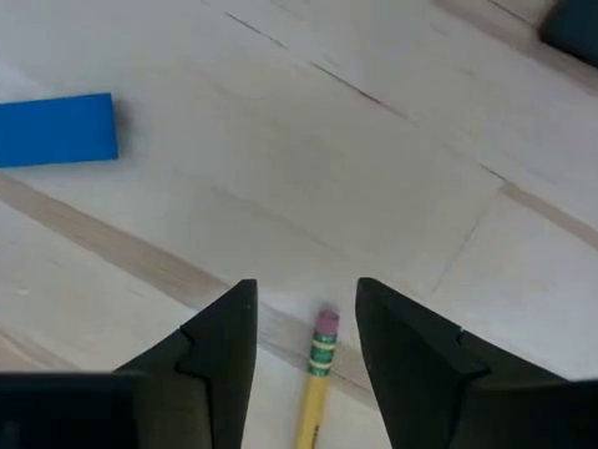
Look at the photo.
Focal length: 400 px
Q: Would a move to the left bring the gripper in line with the blue eraser? True or false?
A: true
Q: Along the gripper's pointing direction, how far is the fingertip plane from the blue eraser? Tell me briefly.
A: 39 mm forward.
